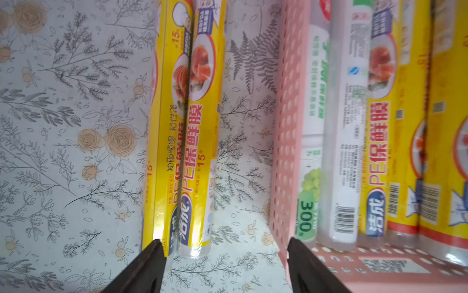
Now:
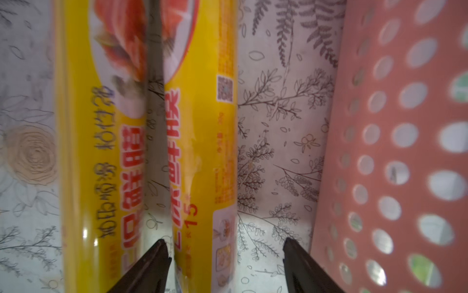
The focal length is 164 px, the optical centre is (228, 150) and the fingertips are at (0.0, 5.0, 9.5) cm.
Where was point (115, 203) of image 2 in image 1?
[174, 155]
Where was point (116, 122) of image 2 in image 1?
[177, 119]
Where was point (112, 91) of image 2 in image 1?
[177, 106]
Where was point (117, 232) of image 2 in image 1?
[173, 170]
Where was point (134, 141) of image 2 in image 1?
[181, 128]
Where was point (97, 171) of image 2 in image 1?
[169, 139]
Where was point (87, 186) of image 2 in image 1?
[164, 145]
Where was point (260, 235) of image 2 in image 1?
[241, 186]
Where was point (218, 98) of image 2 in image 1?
[217, 111]
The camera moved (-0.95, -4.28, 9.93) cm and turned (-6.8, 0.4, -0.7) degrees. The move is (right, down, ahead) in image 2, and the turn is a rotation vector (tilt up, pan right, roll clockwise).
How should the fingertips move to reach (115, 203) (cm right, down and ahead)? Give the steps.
Match in image 1: (174, 155)
Lens distortion: small
Without the rotation = (174, 155) rotated by (6.8, -0.4, 0.7) degrees = (173, 135)
Shift in y = 135 - 203 = -68 px
Pixels from centre = 135 - 150 = -15 px
Depth = (focal length * move down - pixels from centre * move ahead) / shift = (164 * (-4.28) - (-15) * 9.93) / (-68) = (-701.92 - (-148.95)) / (-68) = -552.97 / (-68) = 8.1 cm
Right of the camera ~ -5.6 cm
Down from the camera ~ 2.4 cm
Offset = (right, down, depth) - fingertips = (-5.6, 2.4, 8.1) - (0.0, 5.0, 9.5) = (-5.6, -2.6, -1.4) cm
Between the fingers? no
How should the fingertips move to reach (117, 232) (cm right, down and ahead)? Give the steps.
Match in image 1: (173, 170)
Lens distortion: small
Without the rotation = (173, 170) rotated by (6.8, -0.4, 0.7) degrees = (172, 150)
Shift in y = 150 - 232 = -82 px
Pixels from centre = 150 - 150 = 0 px
Depth = (focal length * move down - pixels from centre * move ahead) / shift = (164 * (-4.28) - 0 * 9.93) / (-82) = (-701.92 - 0) / (-82) = -701.92 / (-82) = 8.6 cm
Right of the camera ~ -5.8 cm
Down from the camera ~ 4.0 cm
Offset = (right, down, depth) - fingertips = (-5.8, 4.0, 8.6) - (0.0, 5.0, 9.5) = (-5.8, -1.0, -0.9) cm
Between the fingers? no
